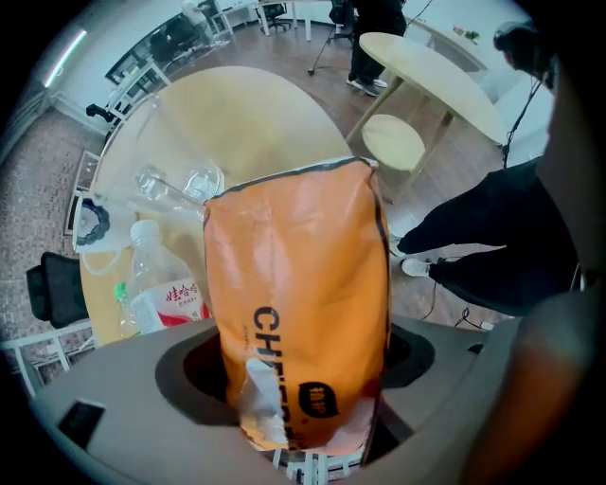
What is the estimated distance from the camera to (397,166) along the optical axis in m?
0.586

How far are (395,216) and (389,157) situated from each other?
0.405 metres

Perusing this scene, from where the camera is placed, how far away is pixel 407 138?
59.3 centimetres

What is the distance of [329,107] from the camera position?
0.926 meters

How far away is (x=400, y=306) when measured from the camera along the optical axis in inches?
31.31

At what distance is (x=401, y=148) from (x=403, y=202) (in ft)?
1.264

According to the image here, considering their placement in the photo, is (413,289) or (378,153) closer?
(378,153)

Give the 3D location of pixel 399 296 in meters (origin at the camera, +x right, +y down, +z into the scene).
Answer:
(0.637, 0.370, 0.802)

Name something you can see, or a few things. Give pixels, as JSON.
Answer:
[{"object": "clear glass", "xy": [179, 185]}, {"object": "red-labelled water bottle", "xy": [161, 284]}, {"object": "bag", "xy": [298, 303]}]

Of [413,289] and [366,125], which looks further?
[413,289]

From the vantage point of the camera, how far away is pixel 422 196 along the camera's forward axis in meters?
0.840

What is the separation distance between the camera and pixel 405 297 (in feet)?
2.621

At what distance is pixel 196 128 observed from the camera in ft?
0.566

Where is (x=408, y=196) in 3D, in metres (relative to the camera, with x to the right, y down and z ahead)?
(0.746, -0.305, 0.849)

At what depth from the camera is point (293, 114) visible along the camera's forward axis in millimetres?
157

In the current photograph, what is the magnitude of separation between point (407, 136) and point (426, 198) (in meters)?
0.489

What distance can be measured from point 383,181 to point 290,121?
946 mm
